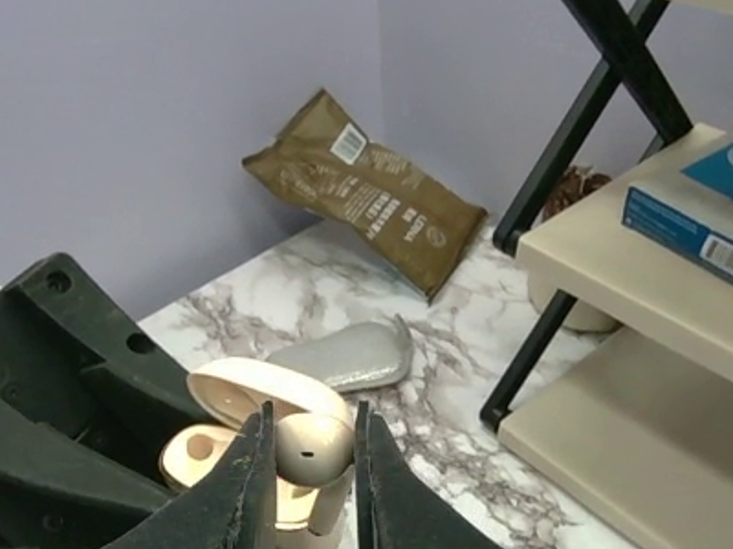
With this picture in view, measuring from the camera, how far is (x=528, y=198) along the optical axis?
1.761 feet

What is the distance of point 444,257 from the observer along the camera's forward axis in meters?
0.847

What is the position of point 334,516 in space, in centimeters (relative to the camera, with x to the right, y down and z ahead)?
(-0.8, 6.1, 17.7)

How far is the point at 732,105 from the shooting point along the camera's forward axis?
66.0cm

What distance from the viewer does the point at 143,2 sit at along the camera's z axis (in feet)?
2.401

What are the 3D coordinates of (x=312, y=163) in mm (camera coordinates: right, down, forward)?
(-65, -131, 877)

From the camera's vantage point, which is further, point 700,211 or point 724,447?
point 724,447

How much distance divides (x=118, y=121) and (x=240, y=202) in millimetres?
199

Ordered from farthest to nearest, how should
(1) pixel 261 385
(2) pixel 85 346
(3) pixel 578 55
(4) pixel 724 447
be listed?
(3) pixel 578 55 → (4) pixel 724 447 → (2) pixel 85 346 → (1) pixel 261 385

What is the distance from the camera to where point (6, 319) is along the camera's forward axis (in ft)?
0.719

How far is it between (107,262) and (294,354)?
0.253m

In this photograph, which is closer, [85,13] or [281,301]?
[85,13]

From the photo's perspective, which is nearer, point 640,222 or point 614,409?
point 640,222

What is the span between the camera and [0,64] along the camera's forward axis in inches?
26.10

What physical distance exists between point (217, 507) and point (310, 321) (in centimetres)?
72.5

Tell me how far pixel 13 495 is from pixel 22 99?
1.918 feet

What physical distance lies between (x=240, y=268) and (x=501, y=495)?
446 millimetres

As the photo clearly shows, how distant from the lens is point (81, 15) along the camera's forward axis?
0.695 metres

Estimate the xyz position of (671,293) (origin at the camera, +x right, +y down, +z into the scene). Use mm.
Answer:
(197, 13, 468)

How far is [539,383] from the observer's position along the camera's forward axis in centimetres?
71.4

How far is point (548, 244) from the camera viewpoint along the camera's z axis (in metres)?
0.516

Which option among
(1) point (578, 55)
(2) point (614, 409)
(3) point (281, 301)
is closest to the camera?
(2) point (614, 409)

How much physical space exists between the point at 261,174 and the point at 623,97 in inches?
15.55
